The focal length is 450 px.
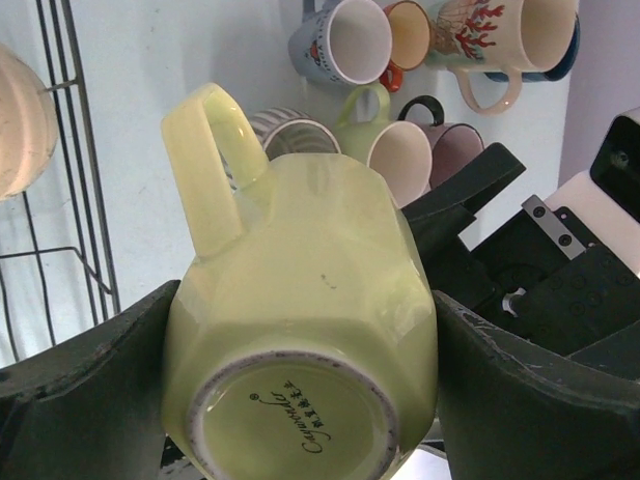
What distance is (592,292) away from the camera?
7.81 inches

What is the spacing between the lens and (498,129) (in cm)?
63.6

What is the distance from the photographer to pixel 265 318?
0.092 meters

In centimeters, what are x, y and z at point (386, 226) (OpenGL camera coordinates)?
(1.9, 0.4, -12.8)

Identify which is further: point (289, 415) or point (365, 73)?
point (365, 73)

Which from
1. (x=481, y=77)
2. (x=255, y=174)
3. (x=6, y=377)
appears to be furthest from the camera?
(x=481, y=77)

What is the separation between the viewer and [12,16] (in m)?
0.313

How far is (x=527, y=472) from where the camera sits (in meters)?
0.075

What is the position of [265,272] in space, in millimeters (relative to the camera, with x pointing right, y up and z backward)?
(-12, -7, -100)

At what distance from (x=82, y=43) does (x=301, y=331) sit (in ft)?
1.150

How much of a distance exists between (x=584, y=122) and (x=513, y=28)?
42.3 centimetres

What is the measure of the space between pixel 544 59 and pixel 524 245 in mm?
301

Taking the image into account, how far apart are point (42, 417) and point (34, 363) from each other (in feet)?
0.081

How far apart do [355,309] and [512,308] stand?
155 mm

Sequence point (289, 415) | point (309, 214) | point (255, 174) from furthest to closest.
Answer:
point (255, 174), point (309, 214), point (289, 415)

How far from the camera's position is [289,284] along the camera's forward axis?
0.320 ft

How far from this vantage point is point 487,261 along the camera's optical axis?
24.4 cm

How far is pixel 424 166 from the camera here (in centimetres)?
43.6

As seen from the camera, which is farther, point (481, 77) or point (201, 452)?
point (481, 77)

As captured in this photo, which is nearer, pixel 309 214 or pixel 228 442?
pixel 228 442

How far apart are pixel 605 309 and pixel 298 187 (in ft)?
0.492

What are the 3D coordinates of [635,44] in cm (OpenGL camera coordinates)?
(46.5, 29.0, -66.1)

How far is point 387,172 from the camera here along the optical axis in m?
0.448
